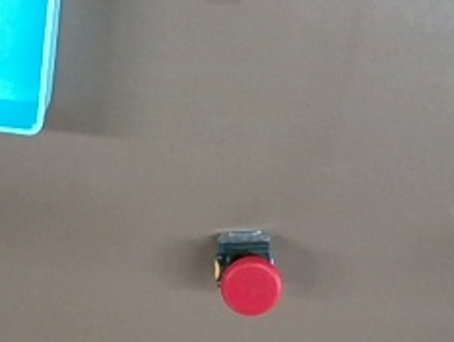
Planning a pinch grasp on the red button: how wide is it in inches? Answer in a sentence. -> The red button has a width of 1.5 in.
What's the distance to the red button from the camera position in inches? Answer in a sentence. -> Measured from the camera, the red button is 18.7 in away.
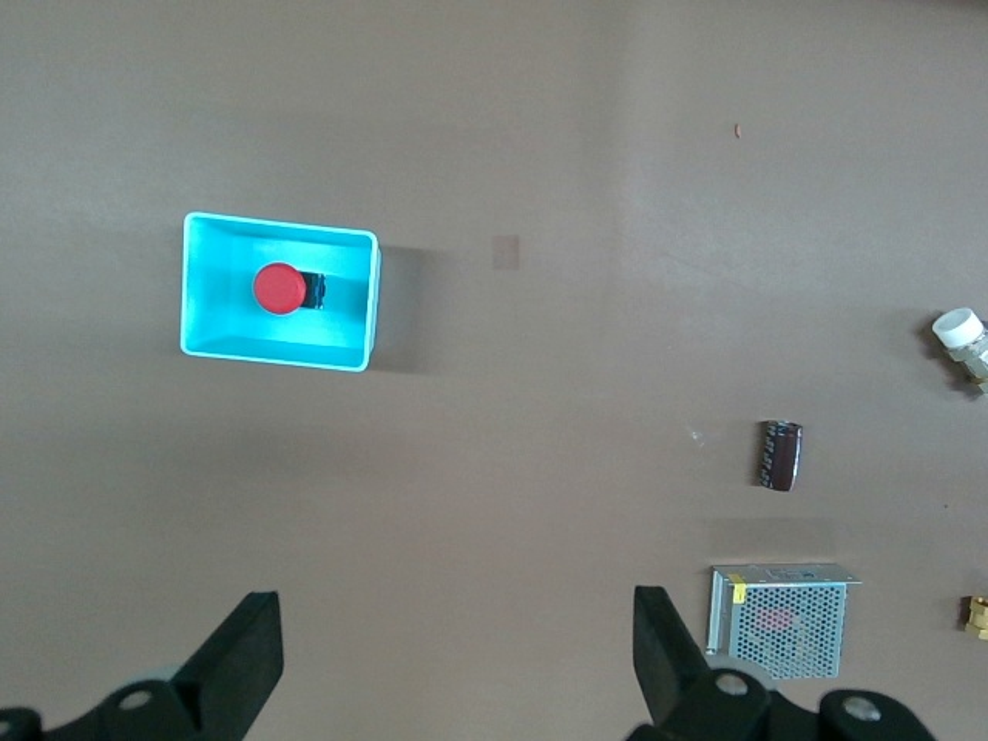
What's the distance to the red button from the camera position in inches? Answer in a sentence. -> Measured from the camera, the red button is 17.7 in away.
